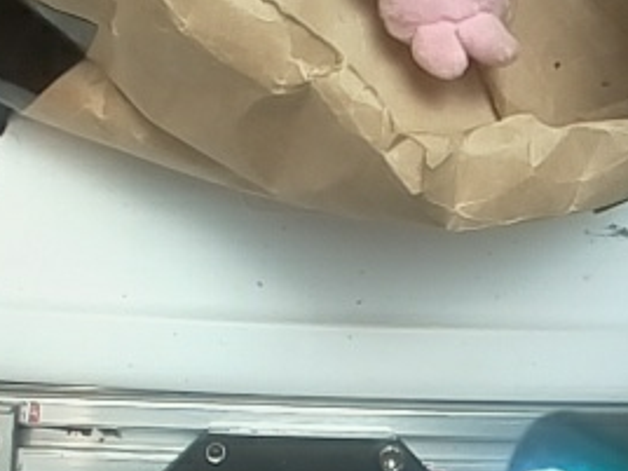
How far from point (x=226, y=376) is the white counter at (x=256, y=272)? Round it.
Answer:
0.04m
How far does point (x=10, y=76) lie from the point of view of this shot? Round it.
Answer:
0.24m
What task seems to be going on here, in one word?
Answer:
Bagging
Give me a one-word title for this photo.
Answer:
Plushie
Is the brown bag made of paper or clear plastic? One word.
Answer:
Paper
What's the z-distance of the white counter at (x=256, y=272) from the camera? Round it.
Answer:
0.28m
